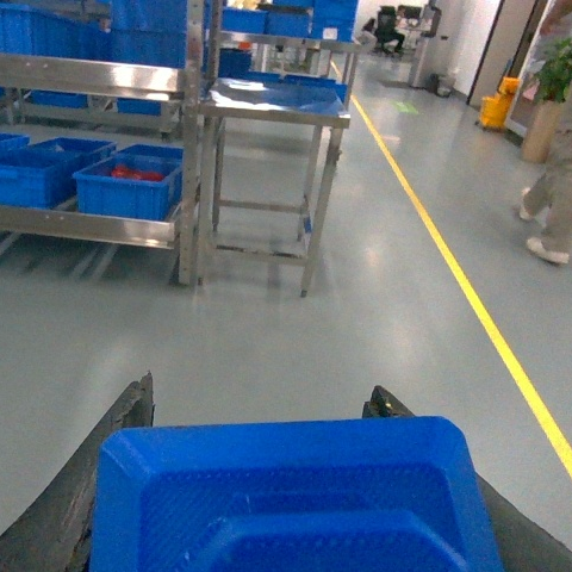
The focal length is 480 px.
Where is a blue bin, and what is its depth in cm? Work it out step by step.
Position in the image: (375, 495)
Edges: (97, 494), (479, 494)
Size in the image = 479 - 97 = 382 px
Physical size ~ 4.9 cm
Distance = focal length * physical size / size in the image = 480 * 4.9 / 382 = 6.2 cm
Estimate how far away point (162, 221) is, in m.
1.873
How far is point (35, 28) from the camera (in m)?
1.600
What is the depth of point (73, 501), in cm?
6.6
